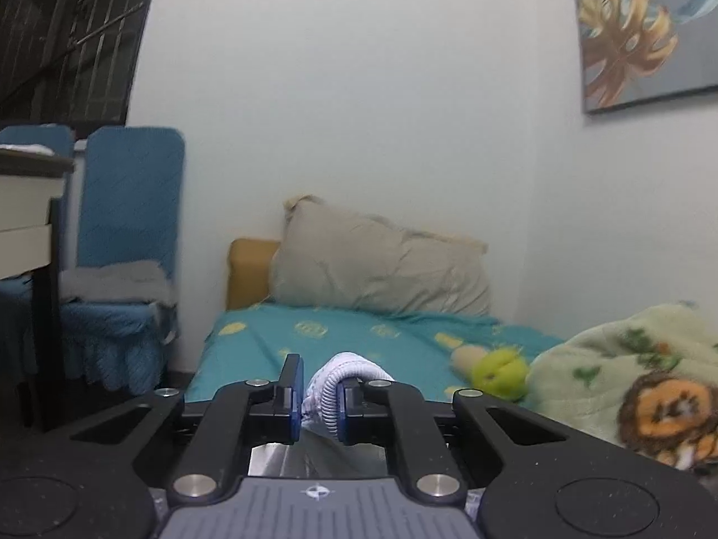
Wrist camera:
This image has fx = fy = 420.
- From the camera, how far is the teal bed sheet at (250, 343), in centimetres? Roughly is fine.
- 89 centimetres.
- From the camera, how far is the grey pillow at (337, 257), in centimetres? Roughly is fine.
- 120 centimetres.
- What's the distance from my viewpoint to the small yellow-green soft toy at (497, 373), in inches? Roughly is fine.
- 28 inches.
